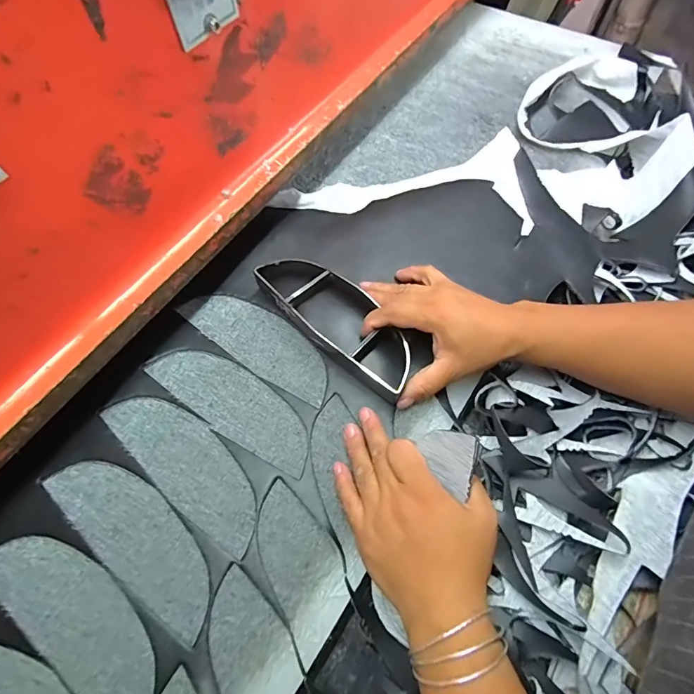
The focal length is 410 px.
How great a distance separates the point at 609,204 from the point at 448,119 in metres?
0.234

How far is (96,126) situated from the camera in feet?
0.906

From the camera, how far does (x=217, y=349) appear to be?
0.409 meters

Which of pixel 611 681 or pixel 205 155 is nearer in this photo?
pixel 611 681

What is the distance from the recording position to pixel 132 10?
0.258 metres

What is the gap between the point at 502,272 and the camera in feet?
1.470

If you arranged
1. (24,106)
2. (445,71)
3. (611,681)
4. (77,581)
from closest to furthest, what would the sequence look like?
(24,106) → (611,681) → (77,581) → (445,71)

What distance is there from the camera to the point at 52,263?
0.298 metres

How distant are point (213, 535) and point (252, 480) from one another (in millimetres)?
50

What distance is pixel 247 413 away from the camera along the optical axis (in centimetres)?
38.0

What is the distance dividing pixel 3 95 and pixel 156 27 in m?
0.109

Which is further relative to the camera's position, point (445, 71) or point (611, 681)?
point (445, 71)

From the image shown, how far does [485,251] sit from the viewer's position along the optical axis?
1.513 feet

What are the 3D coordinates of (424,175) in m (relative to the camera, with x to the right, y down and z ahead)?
(0.096, -0.211, 0.504)

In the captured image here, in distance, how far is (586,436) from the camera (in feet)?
1.190

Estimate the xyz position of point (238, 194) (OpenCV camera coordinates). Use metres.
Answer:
(-0.107, -0.150, 0.404)

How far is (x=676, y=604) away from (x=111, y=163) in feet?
1.431

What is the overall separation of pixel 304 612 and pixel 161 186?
35.4cm

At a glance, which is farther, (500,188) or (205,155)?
(500,188)

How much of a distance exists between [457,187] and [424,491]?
0.369 m

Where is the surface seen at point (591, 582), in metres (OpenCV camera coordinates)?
(0.189, 0.182, 0.317)

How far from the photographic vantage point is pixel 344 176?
0.514 meters

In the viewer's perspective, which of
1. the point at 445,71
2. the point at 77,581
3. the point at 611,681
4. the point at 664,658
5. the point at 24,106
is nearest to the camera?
the point at 664,658
